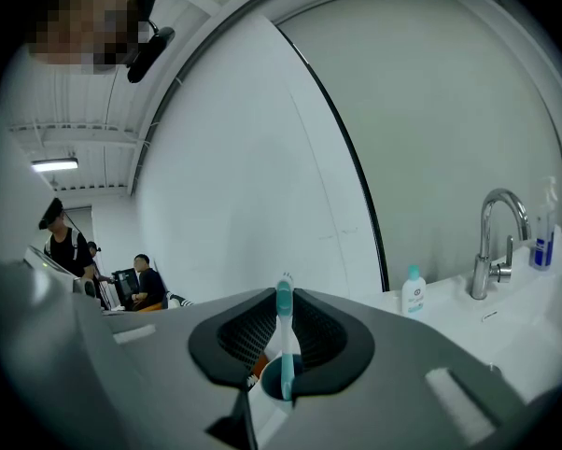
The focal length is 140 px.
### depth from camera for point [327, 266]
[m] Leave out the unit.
0.400

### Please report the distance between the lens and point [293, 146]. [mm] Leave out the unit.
409

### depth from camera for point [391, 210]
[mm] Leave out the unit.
408

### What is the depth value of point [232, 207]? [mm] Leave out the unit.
578

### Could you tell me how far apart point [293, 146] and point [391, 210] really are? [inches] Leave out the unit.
15.7

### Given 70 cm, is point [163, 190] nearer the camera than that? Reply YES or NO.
NO

